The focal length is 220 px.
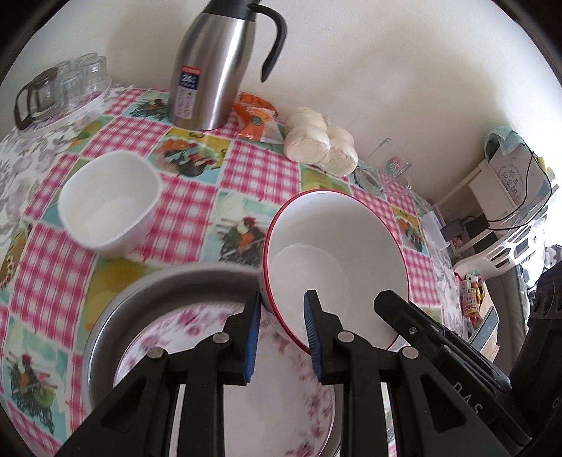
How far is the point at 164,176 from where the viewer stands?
0.25m

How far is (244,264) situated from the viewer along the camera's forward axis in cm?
24.6

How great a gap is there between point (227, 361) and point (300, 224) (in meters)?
0.11

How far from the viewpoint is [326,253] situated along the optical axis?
0.17 m

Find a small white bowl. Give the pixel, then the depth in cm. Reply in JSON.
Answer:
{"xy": [107, 204], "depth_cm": 20.1}

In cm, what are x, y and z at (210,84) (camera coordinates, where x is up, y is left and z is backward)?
(24.4, 10.8, -25.6)

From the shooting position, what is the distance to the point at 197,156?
294 mm

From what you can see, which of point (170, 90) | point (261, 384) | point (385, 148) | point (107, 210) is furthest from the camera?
point (385, 148)

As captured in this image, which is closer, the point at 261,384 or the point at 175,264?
the point at 261,384

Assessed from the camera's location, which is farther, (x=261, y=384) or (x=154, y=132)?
(x=154, y=132)

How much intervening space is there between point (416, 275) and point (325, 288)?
1.082ft

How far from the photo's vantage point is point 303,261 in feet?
0.54

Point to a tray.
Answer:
(75,113)

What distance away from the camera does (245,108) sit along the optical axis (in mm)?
341

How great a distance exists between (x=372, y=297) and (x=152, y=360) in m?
0.15

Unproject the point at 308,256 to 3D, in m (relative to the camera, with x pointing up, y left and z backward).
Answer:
(-0.011, -0.022, -0.167)

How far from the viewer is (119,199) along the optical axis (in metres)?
0.21

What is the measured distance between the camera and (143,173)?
186 millimetres

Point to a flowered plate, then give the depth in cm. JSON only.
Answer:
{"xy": [281, 397], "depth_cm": 15.9}

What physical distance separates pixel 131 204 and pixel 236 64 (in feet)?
0.86

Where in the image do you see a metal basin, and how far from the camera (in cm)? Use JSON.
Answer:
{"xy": [169, 281], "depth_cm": 15.3}
